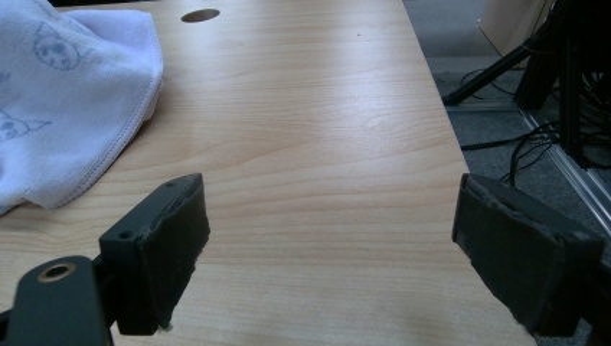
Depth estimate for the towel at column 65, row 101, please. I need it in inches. About 7.7 inches.
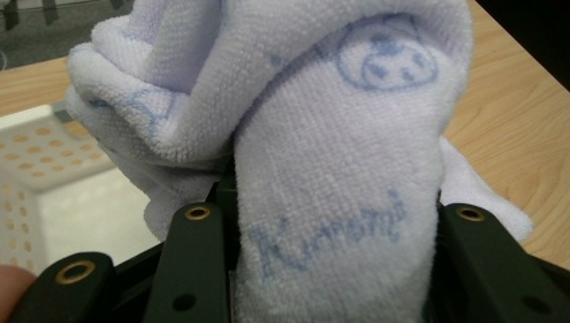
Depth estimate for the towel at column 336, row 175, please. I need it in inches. About 2.5 inches.
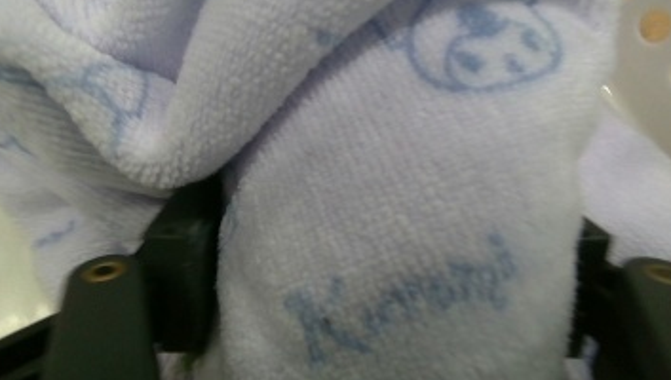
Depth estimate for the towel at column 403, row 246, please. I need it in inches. About 2.4 inches.
